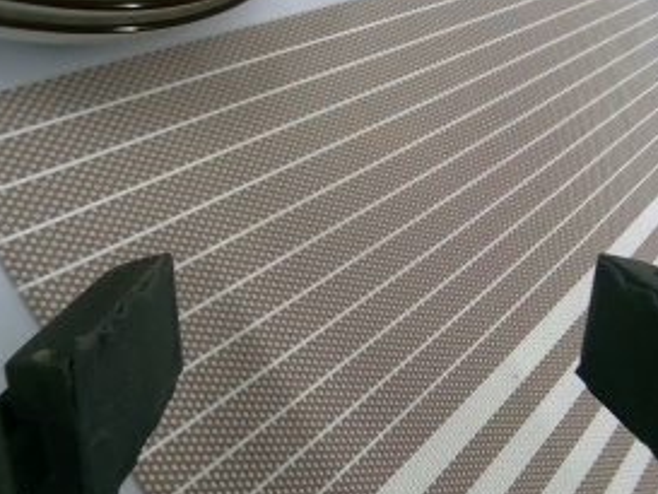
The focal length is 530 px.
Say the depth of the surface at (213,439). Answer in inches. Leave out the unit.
5.5
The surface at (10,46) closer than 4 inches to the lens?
No
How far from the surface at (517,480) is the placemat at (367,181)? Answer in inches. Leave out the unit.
4.7
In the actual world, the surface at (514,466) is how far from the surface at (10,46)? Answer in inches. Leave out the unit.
8.2
